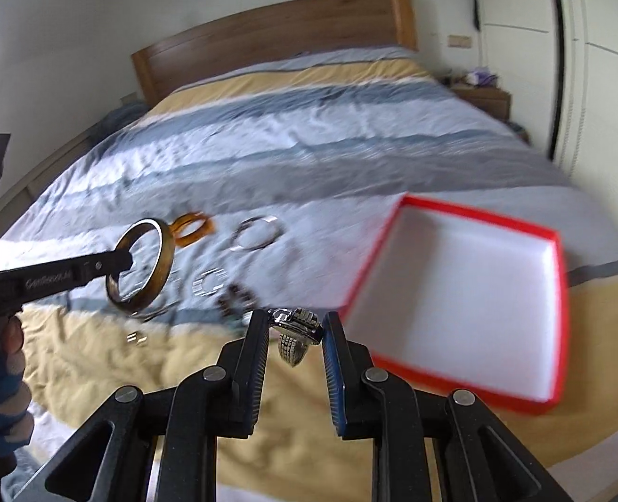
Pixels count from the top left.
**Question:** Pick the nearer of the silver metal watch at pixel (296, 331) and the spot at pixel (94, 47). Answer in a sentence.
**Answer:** In the comparison between the silver metal watch at pixel (296, 331) and the spot at pixel (94, 47), the closer to the camera is the silver metal watch at pixel (296, 331).

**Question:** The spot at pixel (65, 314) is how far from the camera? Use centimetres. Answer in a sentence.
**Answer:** The distance between the lens and the spot at pixel (65, 314) is 32.3 cm.

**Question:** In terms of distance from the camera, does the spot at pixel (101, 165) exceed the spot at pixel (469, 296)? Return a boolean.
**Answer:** true

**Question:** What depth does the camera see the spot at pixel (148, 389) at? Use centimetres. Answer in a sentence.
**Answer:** The spot at pixel (148, 389) is at a depth of 24.0 cm.

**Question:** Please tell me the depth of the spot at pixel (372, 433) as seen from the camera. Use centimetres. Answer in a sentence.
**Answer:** Measured from the camera, the spot at pixel (372, 433) is 6.2 cm away.

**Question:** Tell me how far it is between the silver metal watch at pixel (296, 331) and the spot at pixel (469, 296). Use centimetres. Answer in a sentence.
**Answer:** The Euclidean distance from the silver metal watch at pixel (296, 331) to the spot at pixel (469, 296) measures 22.8 cm.

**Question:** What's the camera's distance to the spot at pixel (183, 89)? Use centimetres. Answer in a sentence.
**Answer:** In camera coordinates, the spot at pixel (183, 89) has a depth of 134.2 cm.

